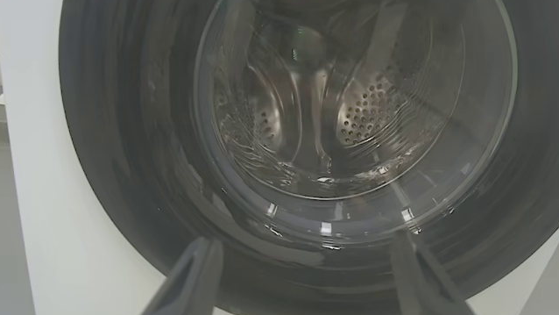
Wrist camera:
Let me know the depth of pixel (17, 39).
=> approximately 0.361 m
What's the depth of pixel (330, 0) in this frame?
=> approximately 0.393 m
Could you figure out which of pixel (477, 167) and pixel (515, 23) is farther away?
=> pixel (477, 167)
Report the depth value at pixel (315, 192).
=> approximately 0.485 m
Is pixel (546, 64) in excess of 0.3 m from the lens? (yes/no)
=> yes
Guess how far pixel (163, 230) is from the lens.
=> approximately 0.409 m
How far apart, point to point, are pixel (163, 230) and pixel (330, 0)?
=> approximately 0.258 m
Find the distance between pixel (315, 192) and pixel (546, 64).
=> approximately 0.258 m
